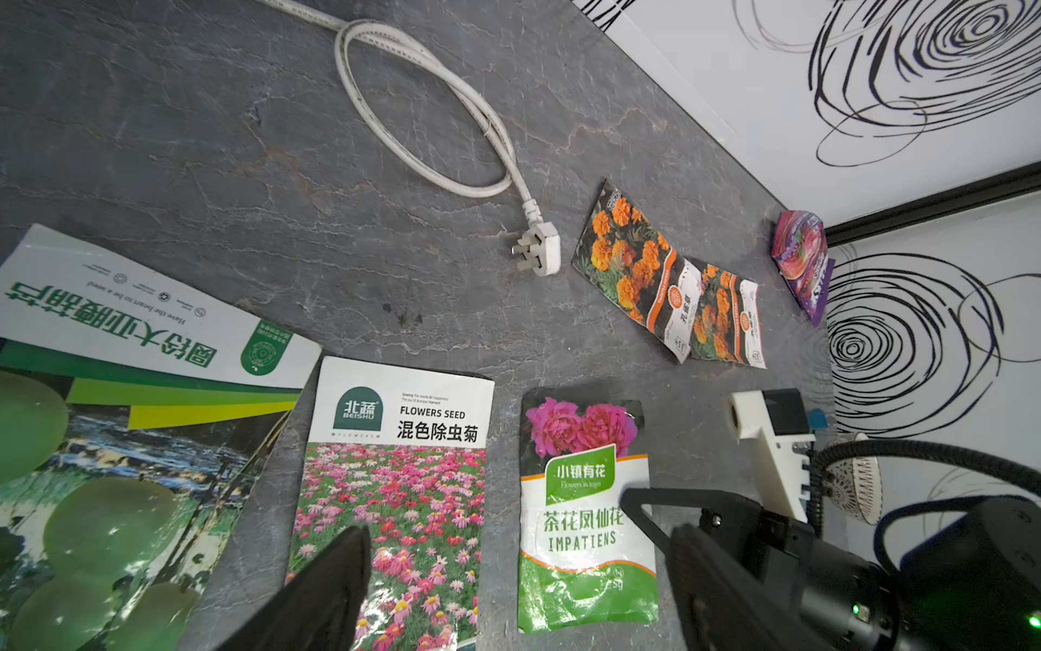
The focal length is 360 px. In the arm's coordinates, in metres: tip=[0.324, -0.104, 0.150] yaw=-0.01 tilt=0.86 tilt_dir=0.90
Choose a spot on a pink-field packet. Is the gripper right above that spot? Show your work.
Pink-field packet: pixel (396, 459)
Where the gripper would land: (374, 461)
Offset right in the image ≈ 0.013 m
Offset up in the image ≈ 0.000 m
Image right, in the arm's axes = (cos(yaw), sin(yaw)) = (cos(-0.01), sin(-0.01)) = (1.000, -0.010)
Image up, in the arm's axes = (-sin(yaw), cos(yaw)) = (0.010, 1.000)
Move = offset right × image right + offset up × image up = 0.013 × (1.000, -0.010) + 0.000 × (0.010, 1.000) = (0.013, 0.000) m
New position = tip + move = (0.324, -0.104) + (0.013, 0.000) = (0.337, -0.104) m
Length of the move = √(0.013² + 0.000²) = 0.013 m
Lined up (within 0.02 m)? 0.013 < 0.02, so yes
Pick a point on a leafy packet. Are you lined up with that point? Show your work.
Leafy packet: pixel (587, 554)
Where the gripper would land: (374, 461)
Offset right in the image ≈ 0.149 m
Offset up in the image ≈ -0.072 m
Image right, in the arm's axes = (cos(yaw), sin(yaw)) = (cos(-0.01), sin(-0.01)) = (1.000, -0.010)
Image up, in the arm's axes = (-sin(yaw), cos(yaw)) = (0.010, 1.000)
Move = offset right × image right + offset up × image up = 0.149 × (1.000, -0.010) + (-0.072) × (0.010, 1.000) = (0.148, -0.073) m
New position = tip + move = (0.324, -0.104) + (0.148, -0.073) = (0.472, -0.177) m
Length of the move = √(0.148² + (-0.073)²) = 0.165 m
Lined up (within 0.02 m)? 0.165 ≥ 0.02, so no
